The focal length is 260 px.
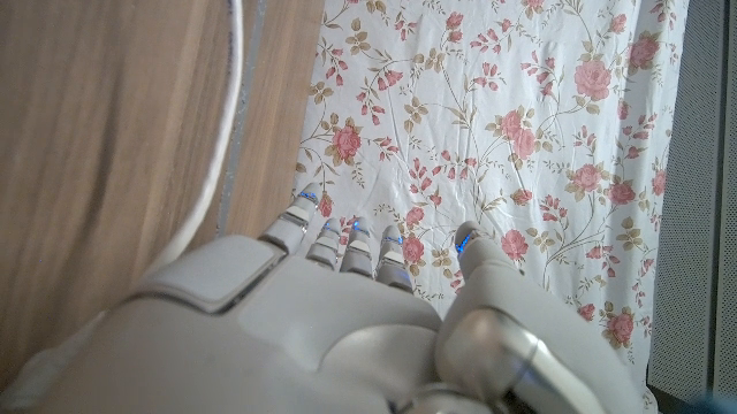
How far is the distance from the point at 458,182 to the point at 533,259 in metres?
0.234

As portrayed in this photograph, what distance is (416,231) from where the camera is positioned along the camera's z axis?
1.767 feet

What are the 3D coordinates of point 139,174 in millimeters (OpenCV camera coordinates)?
(-120, -20, 132)

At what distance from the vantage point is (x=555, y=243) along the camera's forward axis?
573mm

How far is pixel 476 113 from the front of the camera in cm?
55.2

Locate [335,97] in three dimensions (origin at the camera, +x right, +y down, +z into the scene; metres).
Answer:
(-0.075, -0.223, 0.519)

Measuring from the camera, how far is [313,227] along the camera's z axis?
20.07 inches

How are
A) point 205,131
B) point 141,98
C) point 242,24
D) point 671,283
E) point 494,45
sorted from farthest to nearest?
point 671,283 > point 494,45 > point 242,24 > point 205,131 > point 141,98

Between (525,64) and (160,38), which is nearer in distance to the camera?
(160,38)

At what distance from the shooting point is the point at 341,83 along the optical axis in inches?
20.52

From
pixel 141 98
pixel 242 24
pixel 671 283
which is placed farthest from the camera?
pixel 671 283

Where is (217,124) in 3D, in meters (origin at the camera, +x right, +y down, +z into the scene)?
(-0.120, -0.065, 0.197)

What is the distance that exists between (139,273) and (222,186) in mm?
94

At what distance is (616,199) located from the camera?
0.600 meters

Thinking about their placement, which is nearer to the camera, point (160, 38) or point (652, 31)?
point (160, 38)

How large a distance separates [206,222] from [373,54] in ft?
1.547

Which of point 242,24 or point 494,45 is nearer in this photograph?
point 242,24

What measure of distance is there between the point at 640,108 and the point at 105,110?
0.902 meters

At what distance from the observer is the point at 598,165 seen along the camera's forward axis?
569mm

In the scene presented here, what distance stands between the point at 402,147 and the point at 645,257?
24.39 inches

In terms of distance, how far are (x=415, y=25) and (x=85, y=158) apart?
594 millimetres

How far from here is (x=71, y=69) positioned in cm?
9.4

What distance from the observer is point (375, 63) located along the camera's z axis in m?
0.530
